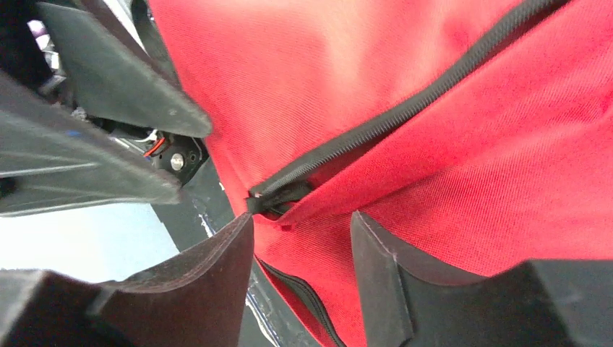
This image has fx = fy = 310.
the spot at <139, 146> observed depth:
38.5 cm.
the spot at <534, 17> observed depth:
11.8 cm.
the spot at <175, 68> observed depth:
21.4 cm.
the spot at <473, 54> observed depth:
12.8 cm.
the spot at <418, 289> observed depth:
6.0 cm.
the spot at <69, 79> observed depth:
16.2 cm.
